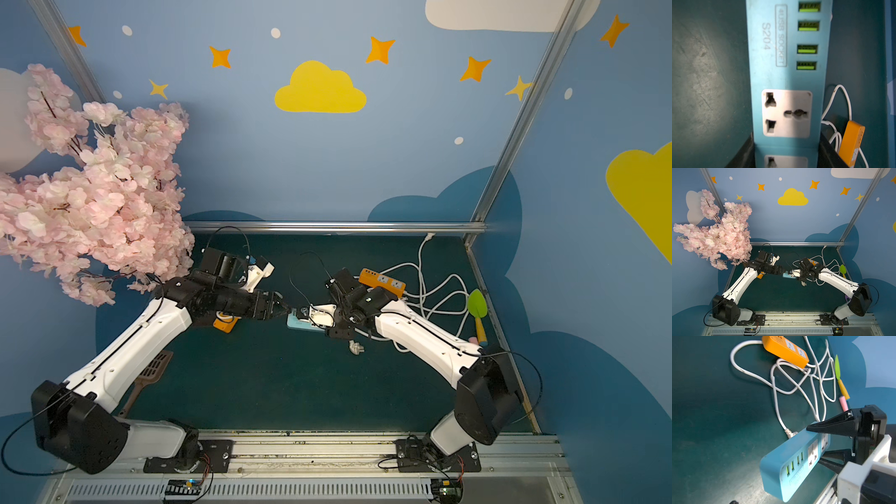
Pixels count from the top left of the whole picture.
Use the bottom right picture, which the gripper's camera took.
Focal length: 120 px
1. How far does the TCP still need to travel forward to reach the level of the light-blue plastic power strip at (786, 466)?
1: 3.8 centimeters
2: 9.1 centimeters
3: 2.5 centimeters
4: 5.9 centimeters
1: 3.8 centimeters
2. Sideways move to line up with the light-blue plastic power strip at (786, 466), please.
left by 0.3 centimeters
